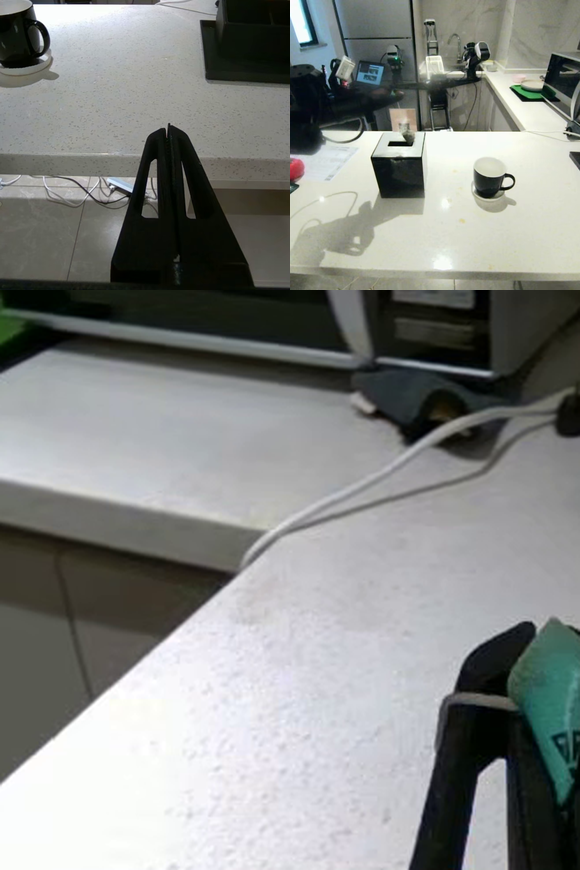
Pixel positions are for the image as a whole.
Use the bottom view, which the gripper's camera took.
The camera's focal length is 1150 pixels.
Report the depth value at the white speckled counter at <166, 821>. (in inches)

About 21.4 inches from the camera.

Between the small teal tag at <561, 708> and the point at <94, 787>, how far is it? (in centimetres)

Around 48.9 centimetres.

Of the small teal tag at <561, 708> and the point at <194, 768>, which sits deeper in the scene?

The farther one is the point at <194, 768>.

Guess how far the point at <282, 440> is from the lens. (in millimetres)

I'd say 914 millimetres.

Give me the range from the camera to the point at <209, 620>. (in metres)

Roughly 0.697 metres from the viewpoint.

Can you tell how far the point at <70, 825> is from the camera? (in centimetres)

It's roughly 54.7 centimetres from the lens.

